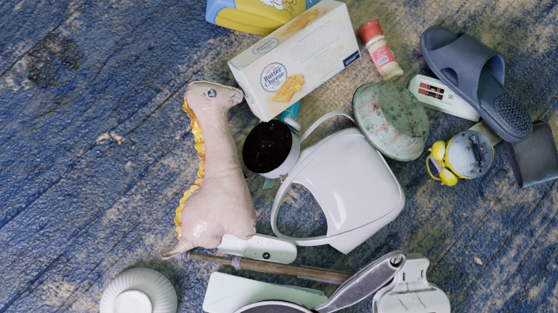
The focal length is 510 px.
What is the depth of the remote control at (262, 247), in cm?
84.9
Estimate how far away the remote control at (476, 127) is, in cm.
93.3
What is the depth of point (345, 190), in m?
0.821
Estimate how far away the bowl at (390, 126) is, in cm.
86.0
